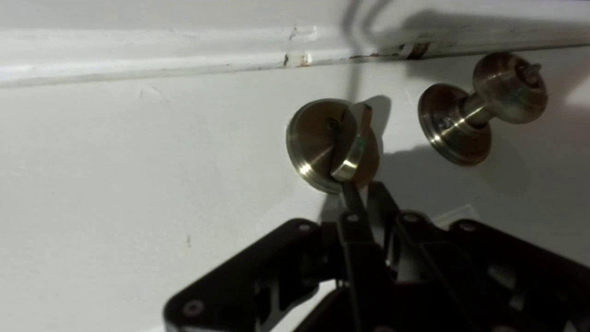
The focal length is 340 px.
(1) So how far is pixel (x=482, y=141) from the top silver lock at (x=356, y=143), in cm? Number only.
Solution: 12.4
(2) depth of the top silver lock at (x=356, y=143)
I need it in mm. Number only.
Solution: 188
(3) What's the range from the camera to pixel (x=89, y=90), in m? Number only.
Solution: 0.210
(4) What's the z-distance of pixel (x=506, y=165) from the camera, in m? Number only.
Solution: 0.270
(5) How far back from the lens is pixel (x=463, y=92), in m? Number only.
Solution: 0.264
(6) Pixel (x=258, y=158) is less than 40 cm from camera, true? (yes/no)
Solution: Yes.
